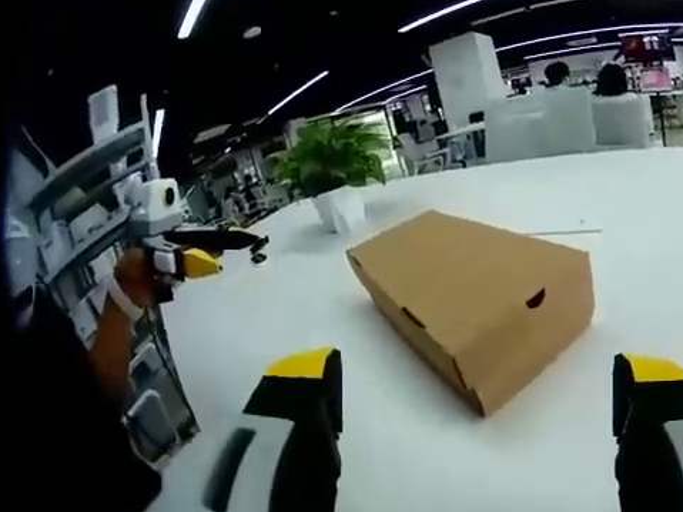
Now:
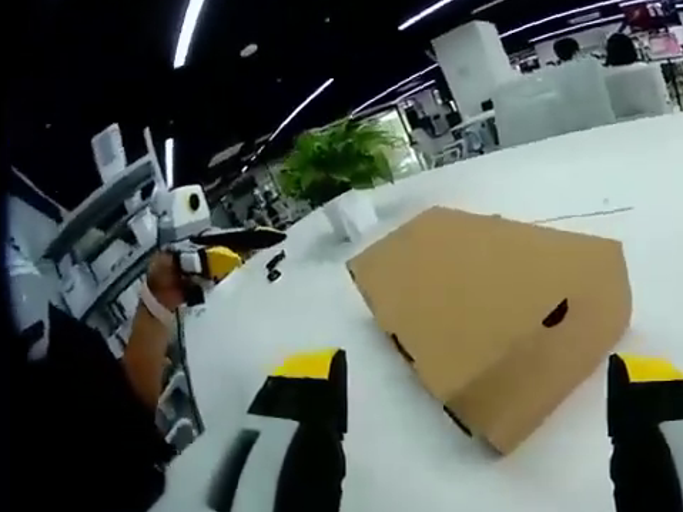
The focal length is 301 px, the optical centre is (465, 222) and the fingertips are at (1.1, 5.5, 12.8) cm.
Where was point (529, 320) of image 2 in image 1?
[515, 300]
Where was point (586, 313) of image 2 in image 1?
[557, 302]
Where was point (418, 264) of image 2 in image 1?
[420, 256]
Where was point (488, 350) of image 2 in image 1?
[485, 318]
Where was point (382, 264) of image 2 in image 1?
[386, 252]
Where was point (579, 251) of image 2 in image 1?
[553, 257]
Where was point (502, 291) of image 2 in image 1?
[494, 280]
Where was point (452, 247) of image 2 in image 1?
[450, 245]
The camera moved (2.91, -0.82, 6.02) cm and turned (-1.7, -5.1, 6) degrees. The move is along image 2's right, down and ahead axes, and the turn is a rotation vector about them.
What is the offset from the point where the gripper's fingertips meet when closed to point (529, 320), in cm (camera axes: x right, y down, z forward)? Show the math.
Match in image 1: (515, 300)
Lens distortion: too large to triangulate
Estimated depth ≈ 16.6 cm
Right of the camera ≈ 3.7 cm
Down from the camera ≈ 5.7 cm
From the fingertips = (right, down, depth) − fingertips = (3.7, 5.7, 16.6) − (1.1, 5.5, 12.8) = (2.6, 0.2, 3.8) cm
Between the fingers? no
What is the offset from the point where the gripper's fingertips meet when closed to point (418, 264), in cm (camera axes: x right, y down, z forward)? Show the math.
Match in image 1: (420, 256)
Lens distortion: small
Corrected for the turn = (420, 256) rotated by (1.7, 5.1, -6) degrees = (450, 250)
Disparity in x = 450 − 418 = 32 px
Pixels from centre = 450 − 465 = -15 px
Depth = (focal length × move right − pixels from centre × move ahead) / disparity = (301 × 2.91 − (-15) × 6.02) / 32 = (875.91 − (-90.3)) / 32 = 966.21 / 32 = 30.2 cm
Right of the camera = (x − centre x) × depth / focal length = (418 − 465) × 30.2 / 301 = -4.7 cm
Down from the camera = (y − centre y) × depth / focal length = (264 − 222) × 30.2 / 301 = 4.2 cm
From the fingertips = (right, down, depth) − fingertips = (-4.7, 4.2, 30.2) − (1.1, 5.5, 12.8) = (-5.8, -1.3, 17.4) cm
Between the fingers? no
